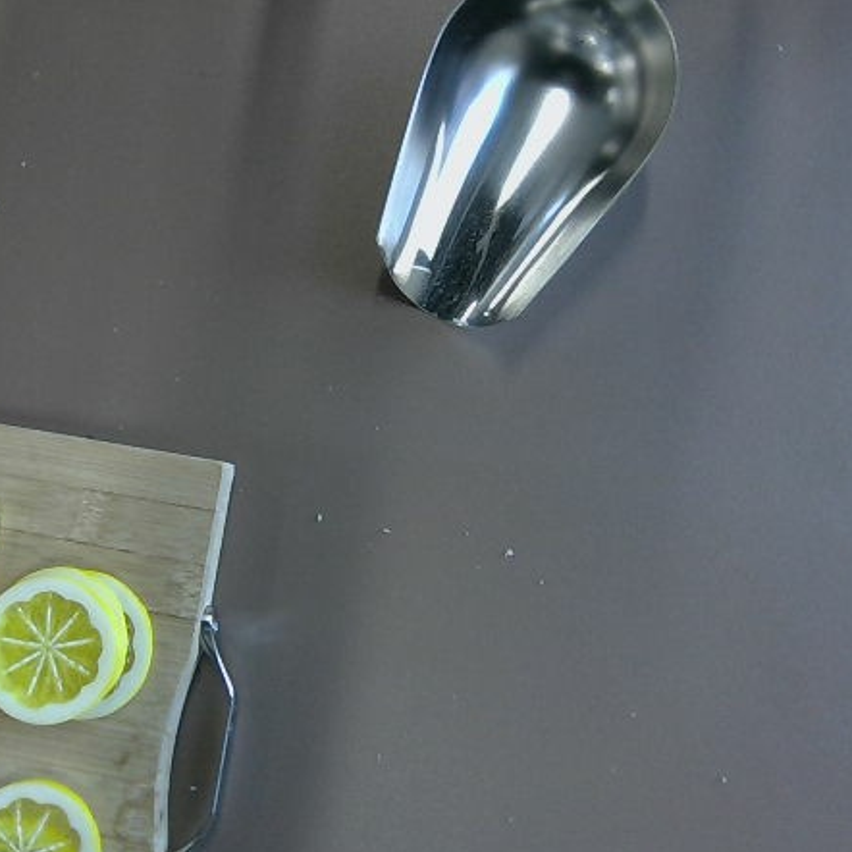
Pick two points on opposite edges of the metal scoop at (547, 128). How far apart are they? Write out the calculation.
True size ≈ 9.3 cm
Opposite edges: (427, 68), (635, 172)
Apparent size = √((635 − 427)² + (172 − 68)²) = 233 px
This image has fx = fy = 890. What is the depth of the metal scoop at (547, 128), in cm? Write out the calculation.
Depth = focal length × true size ÷ apparent size = 890 × 9.3 ÷ 233 = 35.5 cm
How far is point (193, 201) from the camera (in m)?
0.399
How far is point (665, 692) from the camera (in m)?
0.362
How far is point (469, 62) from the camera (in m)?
0.362
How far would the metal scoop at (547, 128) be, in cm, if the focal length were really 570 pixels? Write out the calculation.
Depth = focal length × true size ÷ apparent size = 570 × 9.3 ÷ 233 = 22.8 cm
